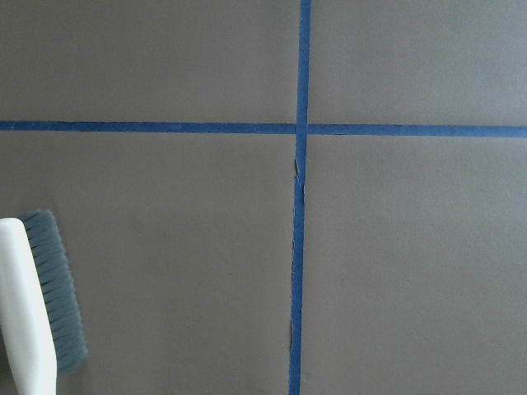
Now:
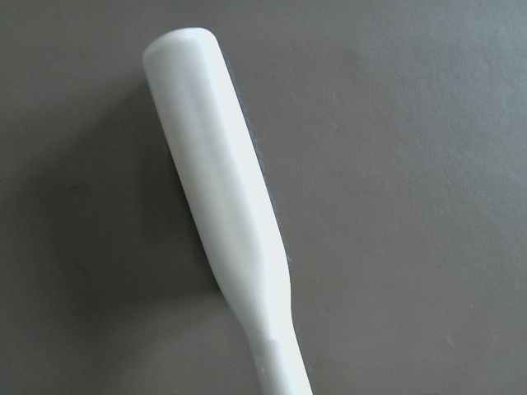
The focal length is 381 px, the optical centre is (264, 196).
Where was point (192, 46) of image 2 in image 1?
[6, 231]
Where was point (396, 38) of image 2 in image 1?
[161, 210]
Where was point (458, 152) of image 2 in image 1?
[198, 285]
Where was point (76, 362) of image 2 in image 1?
out of view
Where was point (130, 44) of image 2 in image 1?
[0, 205]
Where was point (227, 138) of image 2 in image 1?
[21, 283]
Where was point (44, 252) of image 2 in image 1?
out of view
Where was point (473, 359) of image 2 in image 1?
out of view
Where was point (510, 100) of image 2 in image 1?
[231, 253]
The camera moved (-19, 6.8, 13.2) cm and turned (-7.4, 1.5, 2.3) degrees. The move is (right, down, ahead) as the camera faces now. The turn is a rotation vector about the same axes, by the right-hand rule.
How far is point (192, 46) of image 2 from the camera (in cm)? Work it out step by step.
In image 1: (6, 231)
Lens distortion: small
Without the rotation = (6, 231) rotated by (7.4, -1.5, -2.3) degrees = (-7, 193)
Parallax in x = -7 − 192 = -199 px
Pixels from centre = -7 − 264 = -271 px
Depth = (focal length × move right − pixels from centre × move ahead) / parallax = (381 × (-19) − (-271) × 13.2) / (-199) = (-7239 − (-3577.2)) / (-199) = -3661.8 / (-199) = 18.4 cm
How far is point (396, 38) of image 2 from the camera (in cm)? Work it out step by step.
In image 1: (161, 210)
Lens distortion: small
Without the rotation = (161, 210) rotated by (7.4, -1.5, -2.3) degrees = (150, 165)
Parallax in x = 150 − 396 = -246 px
Pixels from centre = 150 − 264 = -114 px
Depth = (focal length × move right − pixels from centre × move ahead) / parallax = (381 × (-19) − (-114) × 13.2) / (-246) = (-7239 − (-1504.8)) / (-246) = -5734.2 / (-246) = 23.3 cm
